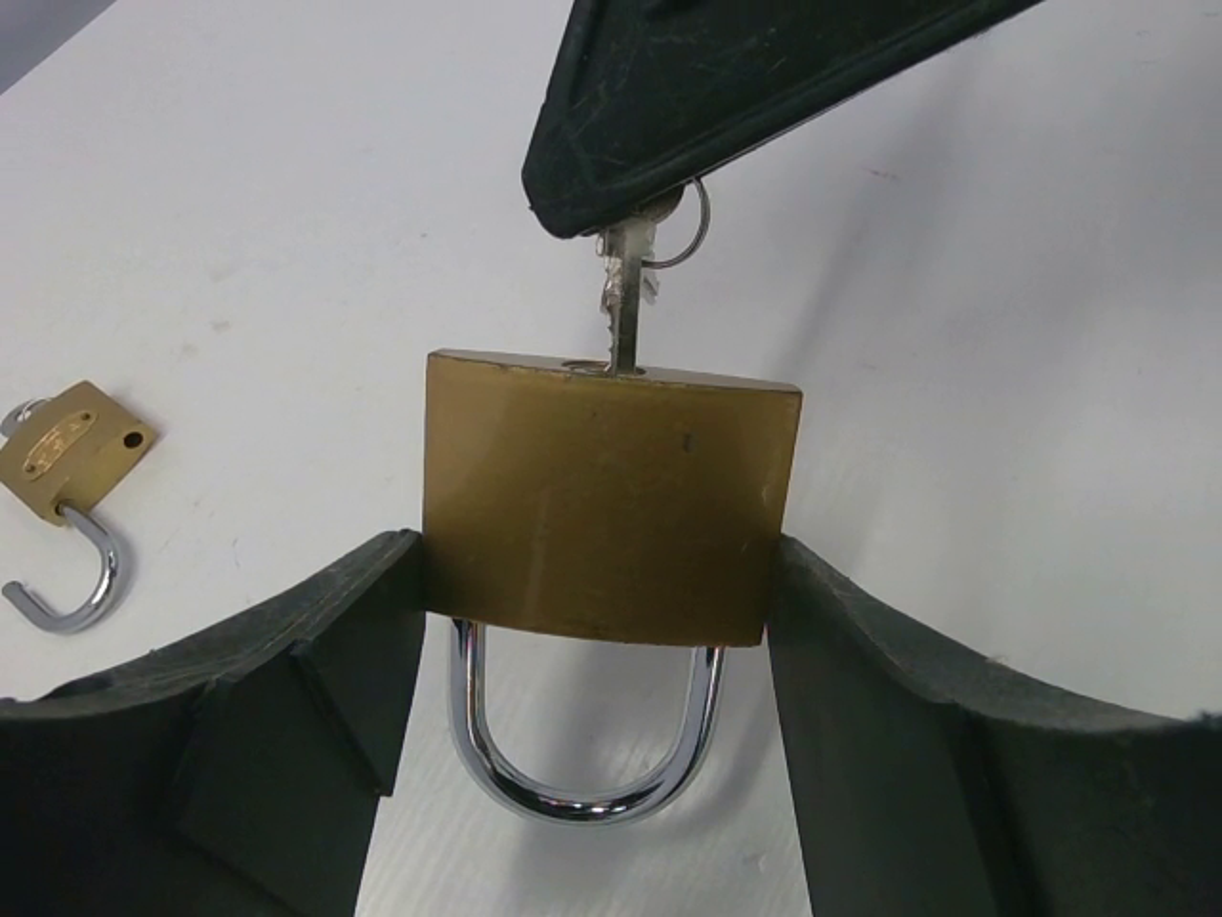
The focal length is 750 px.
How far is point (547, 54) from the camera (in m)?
0.370
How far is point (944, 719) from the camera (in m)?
0.063
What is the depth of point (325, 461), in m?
0.273
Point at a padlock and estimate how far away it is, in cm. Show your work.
Location: (73, 444)
Edges: (20, 500), (109, 398)
Apparent span = √((109 − 20)² + (500 − 398)²) = 135 px
True span ≈ 4.7 cm
Depth = focal length × true span / apparent span = 750 × 4.7 / 135 = 26.1 cm
